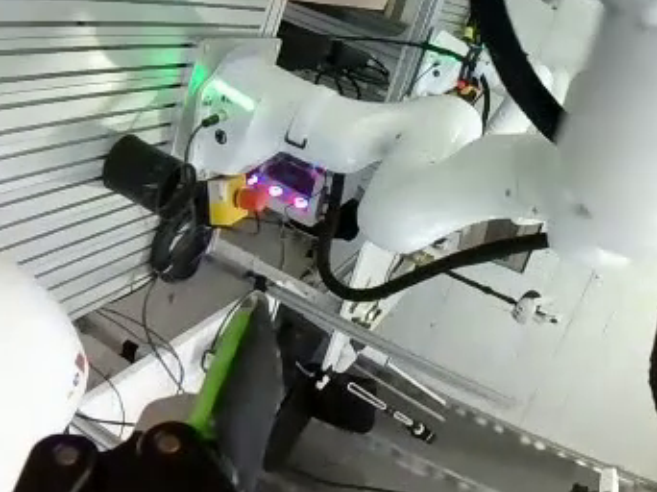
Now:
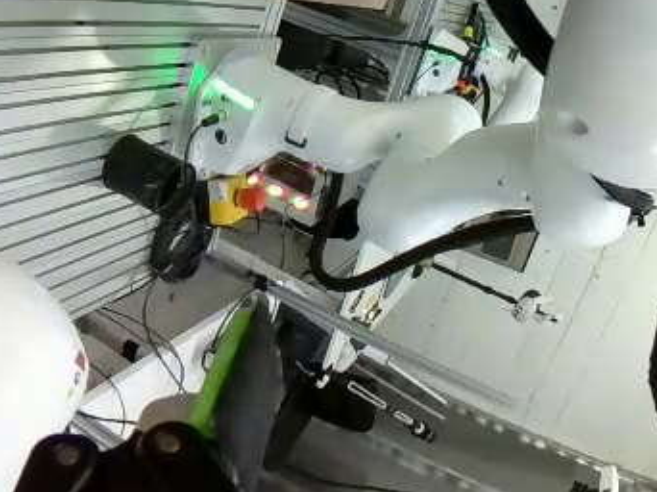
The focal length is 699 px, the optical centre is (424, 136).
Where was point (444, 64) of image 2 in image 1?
[444, 65]
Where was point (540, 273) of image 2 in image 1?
[540, 274]
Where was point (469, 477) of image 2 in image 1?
[468, 478]
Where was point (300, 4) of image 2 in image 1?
[300, 5]
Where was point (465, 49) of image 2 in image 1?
[465, 49]
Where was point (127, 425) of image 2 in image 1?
[126, 427]
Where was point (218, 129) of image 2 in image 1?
[218, 130]
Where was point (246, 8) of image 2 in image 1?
[245, 9]
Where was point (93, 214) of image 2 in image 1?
[93, 214]
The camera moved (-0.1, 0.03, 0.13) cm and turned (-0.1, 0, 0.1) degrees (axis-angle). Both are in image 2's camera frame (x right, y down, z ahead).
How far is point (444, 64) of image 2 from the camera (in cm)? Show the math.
Match in image 1: (444, 65)
Lens distortion: small
With the camera's turn undone = (444, 65) rotated by (0.1, 0, -0.1) degrees = (444, 64)
Parallax in x = 444 - 444 = 0 px, too small to triangulate
Depth by eye ≈ 212.9 cm
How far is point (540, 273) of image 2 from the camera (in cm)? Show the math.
Match in image 1: (540, 274)
Lens distortion: small
With the camera's turn undone = (540, 274) rotated by (0.1, 0, -0.1) degrees = (540, 273)
Parallax in x = 540 - 540 = 0 px, too small to triangulate
Depth by eye ≈ 396.8 cm
